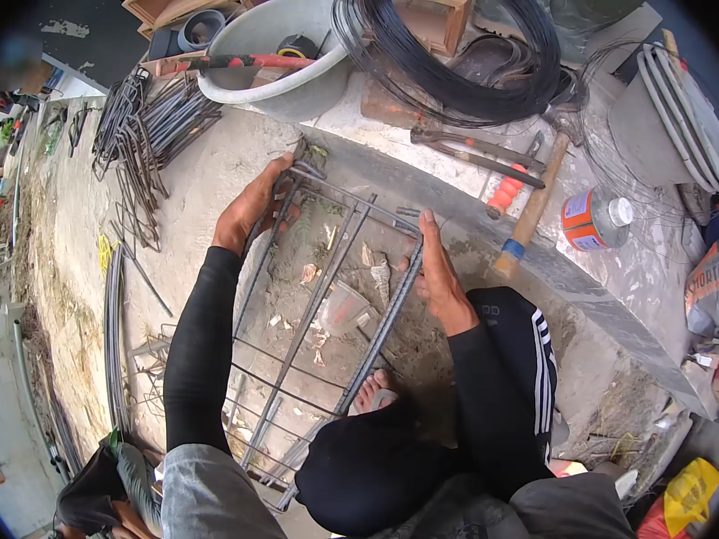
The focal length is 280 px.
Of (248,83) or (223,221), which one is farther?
(248,83)

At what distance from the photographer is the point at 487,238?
53.0 cm

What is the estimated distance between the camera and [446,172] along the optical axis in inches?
15.84

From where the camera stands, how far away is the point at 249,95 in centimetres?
27.8

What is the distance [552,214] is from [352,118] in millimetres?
374

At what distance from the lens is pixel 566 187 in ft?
1.21

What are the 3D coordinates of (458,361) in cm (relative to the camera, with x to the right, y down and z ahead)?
(13.7, 12.5, 34.8)

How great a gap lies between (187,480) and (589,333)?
845 millimetres

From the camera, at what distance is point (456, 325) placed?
35.0cm

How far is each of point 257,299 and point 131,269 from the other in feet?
1.66

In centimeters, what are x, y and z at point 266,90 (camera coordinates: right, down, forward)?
(-11.3, -22.4, 27.4)

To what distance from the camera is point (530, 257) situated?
47.7 cm

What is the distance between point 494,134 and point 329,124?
0.923 feet

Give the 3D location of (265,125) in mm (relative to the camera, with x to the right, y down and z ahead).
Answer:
(-176, -275, 451)

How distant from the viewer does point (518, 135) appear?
38.1cm

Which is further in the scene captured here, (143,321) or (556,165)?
(143,321)

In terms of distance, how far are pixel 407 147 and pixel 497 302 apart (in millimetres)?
281

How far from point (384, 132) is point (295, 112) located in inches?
5.85

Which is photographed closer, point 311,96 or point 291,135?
point 311,96

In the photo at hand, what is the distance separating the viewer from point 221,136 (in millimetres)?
471

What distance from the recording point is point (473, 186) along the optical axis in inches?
15.62

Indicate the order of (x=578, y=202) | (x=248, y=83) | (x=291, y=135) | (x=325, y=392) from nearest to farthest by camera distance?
(x=578, y=202) → (x=248, y=83) → (x=291, y=135) → (x=325, y=392)

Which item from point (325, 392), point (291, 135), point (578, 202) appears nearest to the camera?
point (578, 202)
